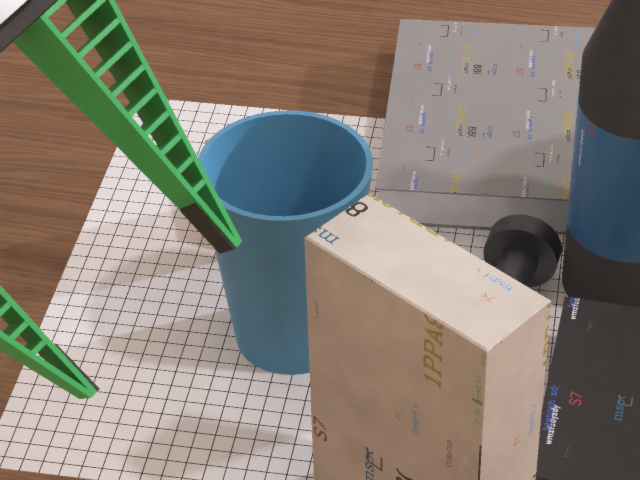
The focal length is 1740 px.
How far from the camera would you say the surface at (579, 385) is, in inches? 31.3
depth from camera for the cup located at (272, 248)
Give it in inches. 30.7
Give an estimate of the distance between the surface at (539, 252) and the cup located at (272, 248). Give it in inches. 6.3
Is the surface at (303, 331) farther from the camera than the surface at (348, 337)? yes
How far is the surface at (467, 340) from where the picture was taken, in inches? 25.2
How far back from the lens is the surface at (539, 252), in inches? 34.3
I want to know how far the surface at (20, 339) is from the camera. Give it in inches. 34.3
